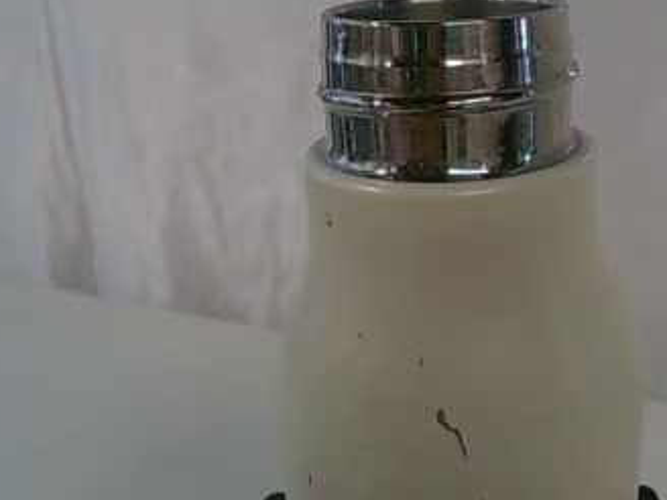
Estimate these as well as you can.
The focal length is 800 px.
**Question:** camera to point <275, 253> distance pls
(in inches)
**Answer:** about 25.0 in

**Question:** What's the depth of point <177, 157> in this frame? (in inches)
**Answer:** about 25.5 in

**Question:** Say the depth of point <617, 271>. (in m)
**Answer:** about 0.491 m

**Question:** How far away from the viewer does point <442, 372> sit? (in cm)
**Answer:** about 12.4 cm

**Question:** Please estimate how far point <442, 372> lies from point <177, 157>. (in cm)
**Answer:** about 55.0 cm

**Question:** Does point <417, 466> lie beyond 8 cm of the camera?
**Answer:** yes

